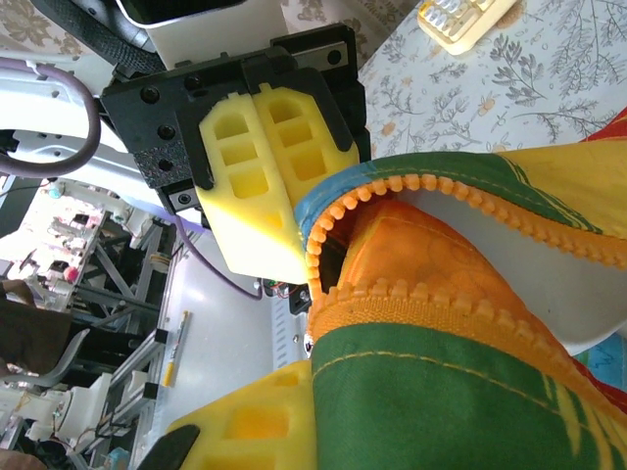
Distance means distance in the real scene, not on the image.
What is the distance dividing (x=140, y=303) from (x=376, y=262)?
3882 mm

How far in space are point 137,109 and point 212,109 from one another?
0.034m

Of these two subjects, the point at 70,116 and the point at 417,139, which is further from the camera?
the point at 417,139

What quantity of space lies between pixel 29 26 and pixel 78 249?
12.093 ft

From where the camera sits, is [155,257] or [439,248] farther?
[155,257]

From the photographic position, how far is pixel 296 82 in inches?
5.11

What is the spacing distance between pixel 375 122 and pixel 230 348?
1.251 feet

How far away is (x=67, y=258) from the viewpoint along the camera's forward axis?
11.781ft

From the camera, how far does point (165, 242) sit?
3724 mm

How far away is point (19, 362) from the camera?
7.055ft

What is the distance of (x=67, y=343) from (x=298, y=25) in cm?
249.1

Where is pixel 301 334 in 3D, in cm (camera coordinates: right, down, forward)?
(-1.7, 11.5, 44.0)

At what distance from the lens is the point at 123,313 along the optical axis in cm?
351.2

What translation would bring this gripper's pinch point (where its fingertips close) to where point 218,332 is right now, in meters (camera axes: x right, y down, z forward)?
(-0.160, 0.123, 0.528)

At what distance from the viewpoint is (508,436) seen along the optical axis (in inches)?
1.95

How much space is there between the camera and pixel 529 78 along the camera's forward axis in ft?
1.073

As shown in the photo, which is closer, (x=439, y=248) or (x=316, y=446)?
(x=316, y=446)

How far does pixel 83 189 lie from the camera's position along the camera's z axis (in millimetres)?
1267

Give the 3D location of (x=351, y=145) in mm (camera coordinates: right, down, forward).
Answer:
(11, -27, 118)

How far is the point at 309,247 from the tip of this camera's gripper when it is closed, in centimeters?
3.3

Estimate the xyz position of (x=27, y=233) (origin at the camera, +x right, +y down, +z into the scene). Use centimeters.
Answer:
(-265.9, -1.1, 348.4)

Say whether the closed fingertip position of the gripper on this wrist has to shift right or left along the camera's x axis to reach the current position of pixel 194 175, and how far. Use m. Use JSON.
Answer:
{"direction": "left", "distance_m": 0.037}

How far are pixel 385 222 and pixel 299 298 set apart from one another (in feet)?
1.240

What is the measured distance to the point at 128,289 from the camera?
3.638 meters

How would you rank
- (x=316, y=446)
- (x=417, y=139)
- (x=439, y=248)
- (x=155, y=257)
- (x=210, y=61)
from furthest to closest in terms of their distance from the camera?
(x=155, y=257) → (x=417, y=139) → (x=210, y=61) → (x=439, y=248) → (x=316, y=446)

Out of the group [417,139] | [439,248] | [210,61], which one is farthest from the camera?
[417,139]

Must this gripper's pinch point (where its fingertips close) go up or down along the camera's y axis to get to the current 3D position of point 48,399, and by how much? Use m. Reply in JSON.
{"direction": "down", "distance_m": 0.345}
